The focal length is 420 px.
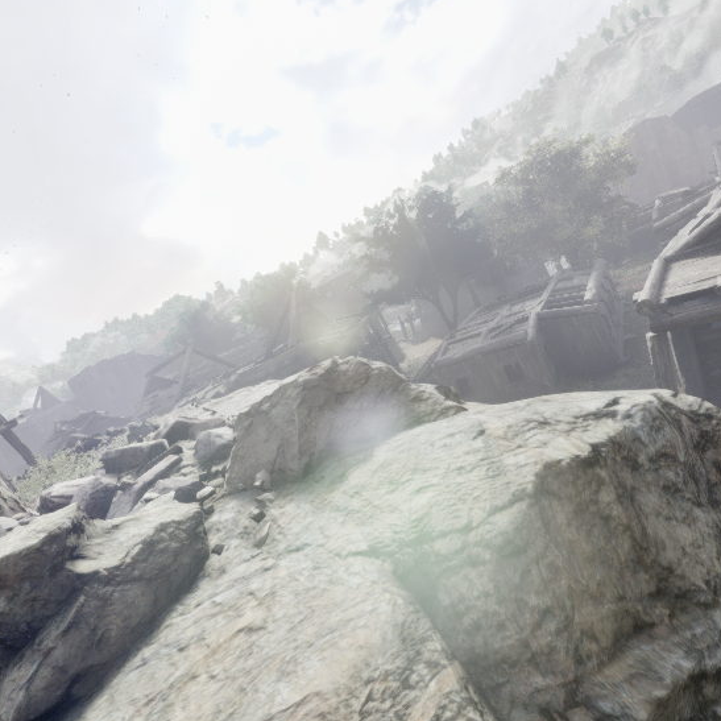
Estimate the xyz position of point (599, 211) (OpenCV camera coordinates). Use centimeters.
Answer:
(1601, -996, 2934)

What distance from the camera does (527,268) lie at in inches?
1624

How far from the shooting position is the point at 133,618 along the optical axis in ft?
6.15

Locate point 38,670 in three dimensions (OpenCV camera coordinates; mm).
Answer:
(-1242, 1197, 1544)

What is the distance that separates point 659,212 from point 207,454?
45583 mm

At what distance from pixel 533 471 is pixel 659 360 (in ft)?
37.0

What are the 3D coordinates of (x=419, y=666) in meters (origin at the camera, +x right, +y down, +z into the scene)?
(0.18, 0.93, 1.25)

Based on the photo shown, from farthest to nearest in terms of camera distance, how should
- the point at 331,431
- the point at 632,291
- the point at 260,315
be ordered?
the point at 260,315 > the point at 632,291 > the point at 331,431

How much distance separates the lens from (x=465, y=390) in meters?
22.1

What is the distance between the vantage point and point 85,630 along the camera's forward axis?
170 centimetres

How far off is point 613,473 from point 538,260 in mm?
45142

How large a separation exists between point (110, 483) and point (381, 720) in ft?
12.2

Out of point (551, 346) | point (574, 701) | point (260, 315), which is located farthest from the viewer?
point (260, 315)

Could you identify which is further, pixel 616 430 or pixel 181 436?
pixel 181 436

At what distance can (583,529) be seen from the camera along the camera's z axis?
1.67 metres

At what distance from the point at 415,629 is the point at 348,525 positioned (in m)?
0.62

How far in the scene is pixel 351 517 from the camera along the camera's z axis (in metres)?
2.01

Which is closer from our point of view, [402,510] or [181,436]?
[402,510]

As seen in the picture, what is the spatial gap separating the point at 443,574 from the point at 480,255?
3618 cm

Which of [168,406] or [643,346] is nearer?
[643,346]

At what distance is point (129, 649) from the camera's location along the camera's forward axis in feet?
5.92

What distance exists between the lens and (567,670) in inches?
56.0

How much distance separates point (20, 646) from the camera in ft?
5.65
